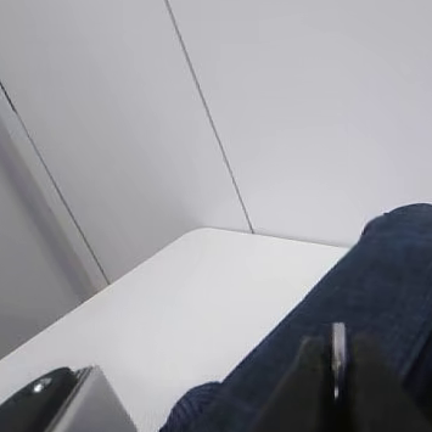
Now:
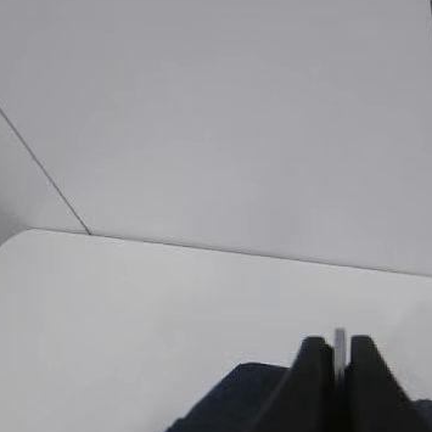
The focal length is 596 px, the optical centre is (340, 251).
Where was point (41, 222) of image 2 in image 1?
[214, 220]
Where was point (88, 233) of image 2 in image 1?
[251, 231]
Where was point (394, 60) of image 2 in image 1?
out of view
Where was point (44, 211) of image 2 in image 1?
[219, 209]
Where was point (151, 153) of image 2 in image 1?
[324, 155]
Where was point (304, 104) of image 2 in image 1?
out of view
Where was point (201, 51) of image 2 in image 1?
[388, 62]
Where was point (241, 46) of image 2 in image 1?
[422, 57]
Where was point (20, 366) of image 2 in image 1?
[187, 318]
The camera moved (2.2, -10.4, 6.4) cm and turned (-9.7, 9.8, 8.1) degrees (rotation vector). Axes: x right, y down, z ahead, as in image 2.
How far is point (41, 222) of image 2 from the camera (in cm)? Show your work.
Same point in image 1: (214, 220)
Lens distortion: small
With the camera's turn undone = (214, 220) rotated by (9.7, -9.8, -8.1) degrees = (87, 140)
Shift in y = 140 − 222 = -82 px
Pixels from centre = 140 − 251 = -111 px
Depth = (focal length × move down − pixels from centre × move ahead) ÷ shift = (596 × (-10.4) − (-111) × 6.4) ÷ (-82) = (-6198.4 − (-710.4)) ÷ (-82) = -5488 ÷ (-82) = 66.9 cm
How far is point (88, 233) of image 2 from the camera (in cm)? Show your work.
Same point in image 1: (251, 231)
Lens distortion: small
With the camera's turn undone = (251, 231) rotated by (9.7, -9.8, -8.1) degrees = (131, 147)
Shift in y = 147 − 233 = -86 px
Pixels from centre = 147 − 251 = -104 px
Depth = (focal length × move down − pixels from centre × move ahead) ÷ shift = (596 × (-10.4) − (-104) × 6.4) ÷ (-86) = (-6198.4 − (-665.6)) ÷ (-86) = -5532.8 ÷ (-86) = 64.3 cm
